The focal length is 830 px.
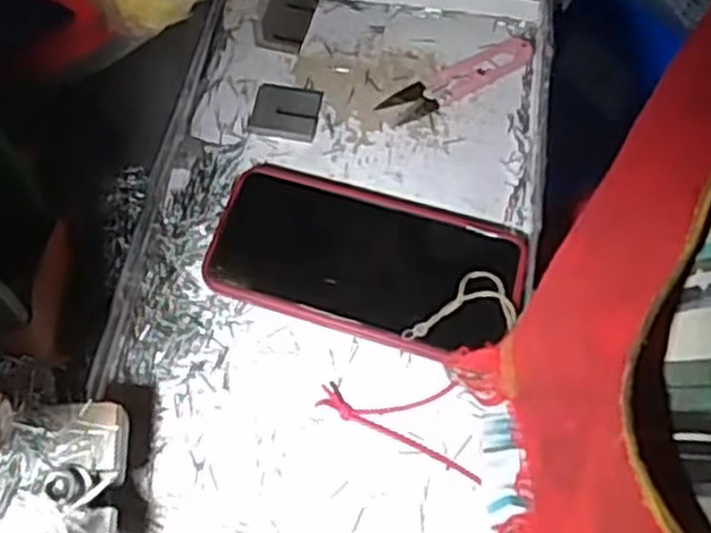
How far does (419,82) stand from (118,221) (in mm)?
197

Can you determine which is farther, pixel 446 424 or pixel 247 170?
pixel 247 170

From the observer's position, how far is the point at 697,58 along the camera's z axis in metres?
0.261

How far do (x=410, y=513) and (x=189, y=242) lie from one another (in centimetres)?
17.9

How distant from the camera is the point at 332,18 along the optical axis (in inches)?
20.45

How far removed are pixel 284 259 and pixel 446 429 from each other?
0.116 meters

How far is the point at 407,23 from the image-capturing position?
519 millimetres

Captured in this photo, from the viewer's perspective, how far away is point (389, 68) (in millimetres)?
505

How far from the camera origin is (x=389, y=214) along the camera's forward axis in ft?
1.486

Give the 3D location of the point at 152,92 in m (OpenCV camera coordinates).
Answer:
(-0.119, -0.102, 0.475)

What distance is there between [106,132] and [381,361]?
0.208 m

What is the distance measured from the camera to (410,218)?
454mm

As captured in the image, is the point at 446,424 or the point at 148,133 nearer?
the point at 446,424

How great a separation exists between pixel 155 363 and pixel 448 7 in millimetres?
286

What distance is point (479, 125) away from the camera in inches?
19.46

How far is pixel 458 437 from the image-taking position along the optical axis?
42.1 cm

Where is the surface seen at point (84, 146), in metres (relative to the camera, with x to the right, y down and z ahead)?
(-0.160, -0.070, 0.475)

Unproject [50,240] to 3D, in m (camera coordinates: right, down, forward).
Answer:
(-0.155, -0.013, 0.413)

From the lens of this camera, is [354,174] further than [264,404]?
Yes

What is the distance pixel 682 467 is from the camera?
0.744 feet

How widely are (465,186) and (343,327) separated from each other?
11.2 cm
